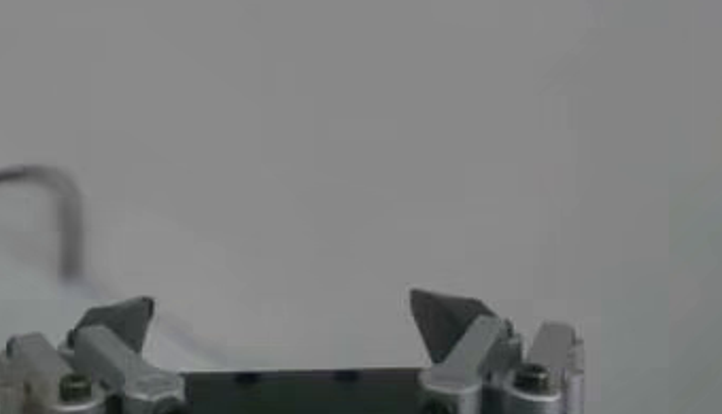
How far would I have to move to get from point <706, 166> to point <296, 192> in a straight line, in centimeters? The direct distance between point <706, 166> and point <296, 192> works out to 22.5 cm.
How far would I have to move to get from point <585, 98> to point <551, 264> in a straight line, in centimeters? The direct distance between point <585, 98> and point <551, 264> works out to 9.4 cm.
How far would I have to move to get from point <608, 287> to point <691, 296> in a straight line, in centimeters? The direct distance between point <608, 287> and point <691, 296> works out to 3.8 cm.
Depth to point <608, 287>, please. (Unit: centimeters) The depth of point <608, 287> is 39.7 cm.
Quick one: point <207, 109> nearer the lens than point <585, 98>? no
